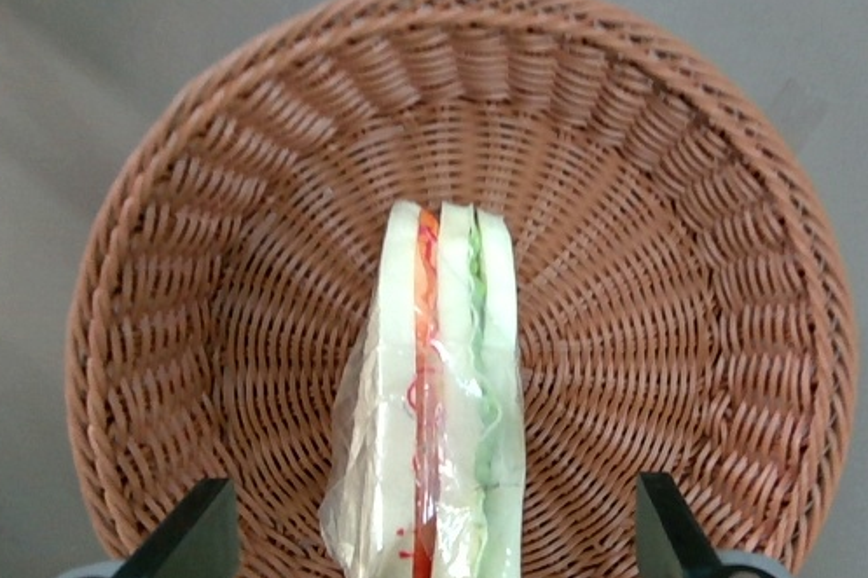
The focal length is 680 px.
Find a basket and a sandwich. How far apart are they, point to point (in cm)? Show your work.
Basket: at (671, 212), depth: about 29.6 cm
Sandwich: at (442, 419), depth: about 21.3 cm
Offset across the image: about 11.7 cm
Depth offset = 29.6 - 21.3 = 8.3 cm
Distance = sqrt(offset across the image^2 + depth offset^2) = sqrt(11.7^2 + 8.3^2) = 14.3 cm
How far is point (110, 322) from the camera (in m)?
0.246
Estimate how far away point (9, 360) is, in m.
0.294
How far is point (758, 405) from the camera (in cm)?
27.9
